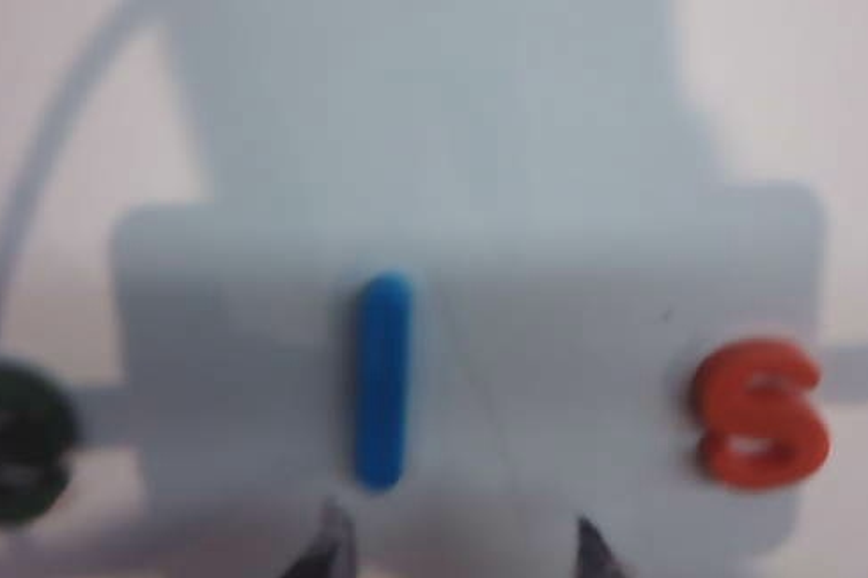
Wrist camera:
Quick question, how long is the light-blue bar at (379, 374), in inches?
1.3

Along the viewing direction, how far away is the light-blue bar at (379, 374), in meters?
0.119

